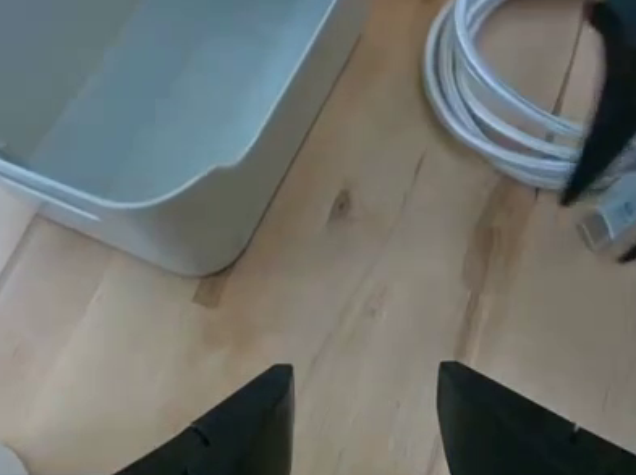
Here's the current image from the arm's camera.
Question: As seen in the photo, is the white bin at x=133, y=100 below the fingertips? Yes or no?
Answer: No

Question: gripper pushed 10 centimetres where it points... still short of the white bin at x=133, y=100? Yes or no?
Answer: Yes

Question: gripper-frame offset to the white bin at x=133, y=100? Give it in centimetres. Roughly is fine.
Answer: Left: 11 centimetres / up: 6 centimetres / forward: 20 centimetres

